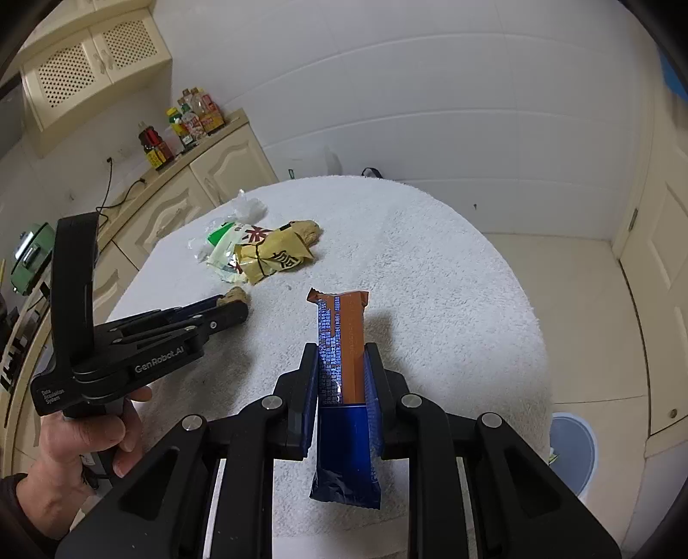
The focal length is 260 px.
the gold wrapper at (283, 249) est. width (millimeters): 31
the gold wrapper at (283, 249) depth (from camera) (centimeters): 21.3
